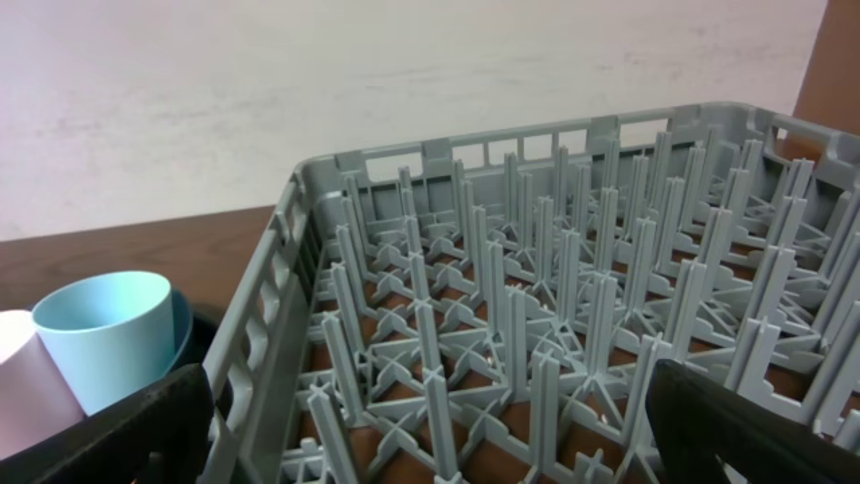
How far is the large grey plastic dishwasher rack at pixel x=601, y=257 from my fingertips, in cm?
Looks like 31.6 centimeters.

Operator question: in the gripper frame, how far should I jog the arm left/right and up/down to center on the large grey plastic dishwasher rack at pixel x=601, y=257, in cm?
Go 14.8 centimeters right and 9.7 centimeters down.

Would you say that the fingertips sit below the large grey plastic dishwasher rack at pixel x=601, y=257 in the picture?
Yes.

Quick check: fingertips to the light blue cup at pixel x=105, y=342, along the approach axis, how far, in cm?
Looks like 13.7 centimeters.

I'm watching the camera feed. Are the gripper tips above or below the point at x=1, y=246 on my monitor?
In the camera image, the gripper tips are below the point at x=1, y=246.

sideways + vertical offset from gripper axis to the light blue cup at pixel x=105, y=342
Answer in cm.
It's 19.4 centimeters left and 9.2 centimeters down in the gripper's frame.

